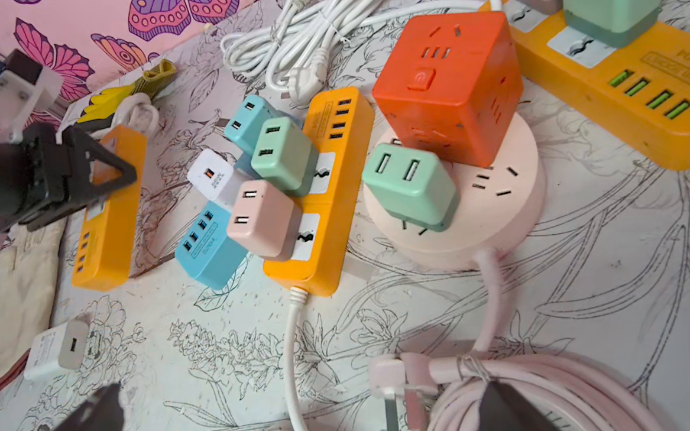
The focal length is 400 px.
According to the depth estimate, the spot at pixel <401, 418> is 0.245m from the camera.
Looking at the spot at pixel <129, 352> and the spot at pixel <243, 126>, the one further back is the spot at pixel <129, 352>.
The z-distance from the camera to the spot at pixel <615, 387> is 0.206m.
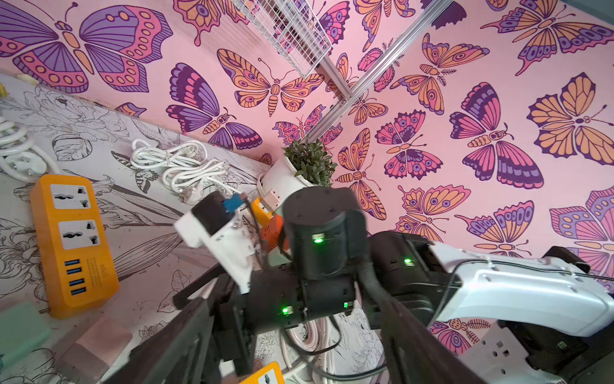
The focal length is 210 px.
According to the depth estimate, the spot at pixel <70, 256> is 0.236m from the camera.
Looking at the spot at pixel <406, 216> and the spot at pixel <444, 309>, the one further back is the spot at pixel <406, 216>.
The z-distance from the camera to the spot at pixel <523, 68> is 0.604m.
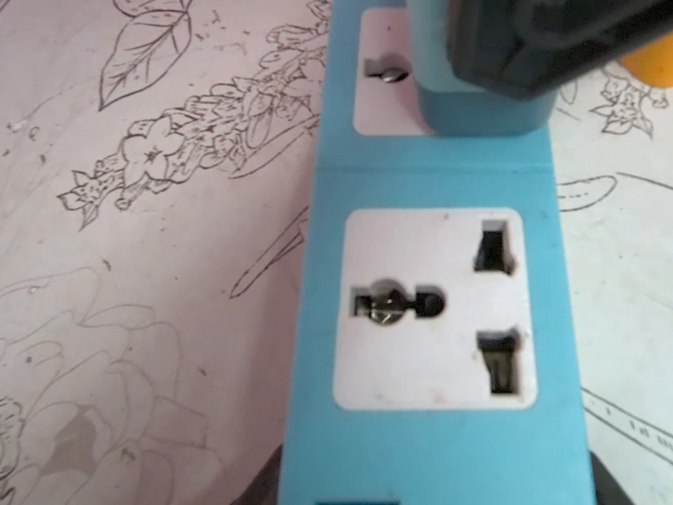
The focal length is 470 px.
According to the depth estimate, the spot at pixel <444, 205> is 0.085m from the camera.
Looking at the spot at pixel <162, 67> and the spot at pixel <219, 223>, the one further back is the spot at pixel <162, 67>.
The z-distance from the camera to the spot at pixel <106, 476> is 0.122m.
